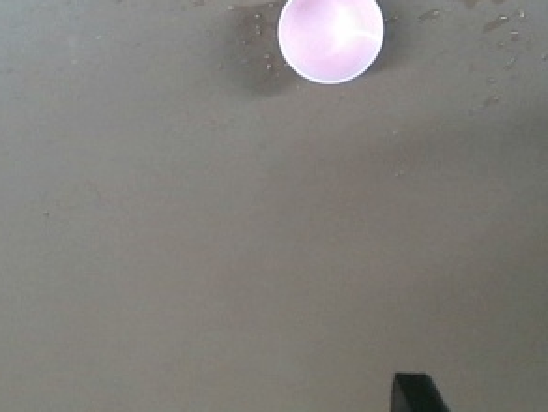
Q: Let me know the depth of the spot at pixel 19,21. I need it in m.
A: It's roughly 0.587 m from the lens.
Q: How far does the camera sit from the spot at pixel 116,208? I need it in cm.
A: Estimated at 64.0 cm.
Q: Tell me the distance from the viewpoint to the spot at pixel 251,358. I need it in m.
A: It's about 0.689 m away.
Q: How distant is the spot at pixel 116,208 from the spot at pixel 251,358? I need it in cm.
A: About 18.8 cm.
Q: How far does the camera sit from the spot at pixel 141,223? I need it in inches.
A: Around 25.4 in.
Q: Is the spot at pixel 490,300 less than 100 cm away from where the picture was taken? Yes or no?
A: Yes.
